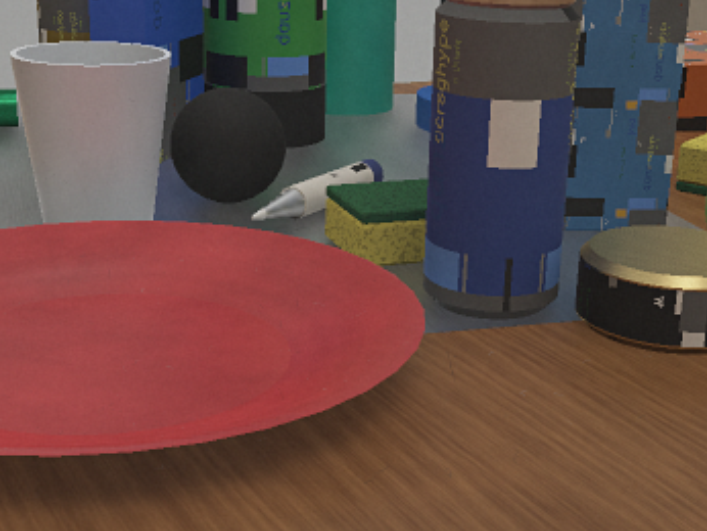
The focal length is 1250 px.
The can located at (x=673, y=288) lies at roughly 51.6 cm from the camera.
The photo places the mug located at (x=360, y=43) at a depth of 97.9 cm.
The distance between the lens and the ball located at (x=227, y=146) is 70.0 cm.
